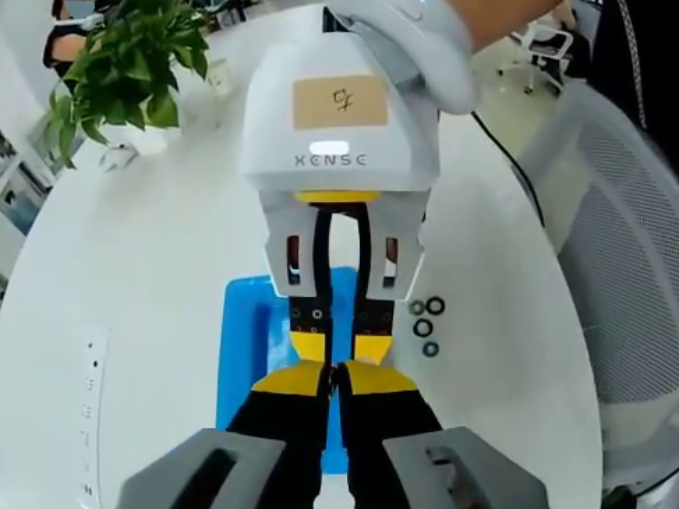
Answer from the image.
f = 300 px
Compared with the spot at (x=403, y=239), is the spot at (x=430, y=74) farther from the camera?
No.
please estimate depth for the spot at (x=130, y=159)
Use meters. Just the number.
0.53
Depth order question: does the spot at (x=234, y=14) come after the spot at (x=155, y=402) going away from the camera?
Yes.
